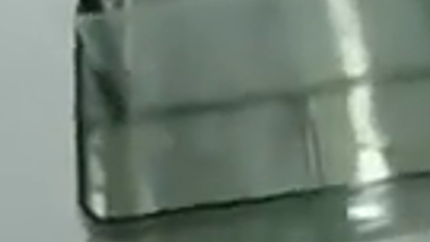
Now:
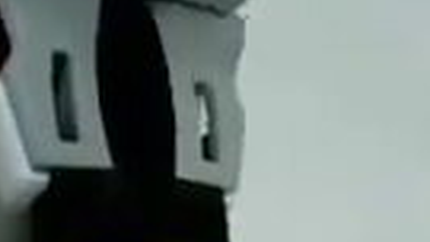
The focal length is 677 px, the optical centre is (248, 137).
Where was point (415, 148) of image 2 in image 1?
out of view
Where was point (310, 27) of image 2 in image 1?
out of view
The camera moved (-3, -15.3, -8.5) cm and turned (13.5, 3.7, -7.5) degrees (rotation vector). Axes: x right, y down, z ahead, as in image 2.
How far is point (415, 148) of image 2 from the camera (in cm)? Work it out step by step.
Match in image 1: out of view, so can't triangulate
Estimated depth ≈ 45.1 cm
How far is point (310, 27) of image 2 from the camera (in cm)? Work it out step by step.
Match in image 1: out of view, so can't triangulate
Estimated depth ≈ 52.4 cm
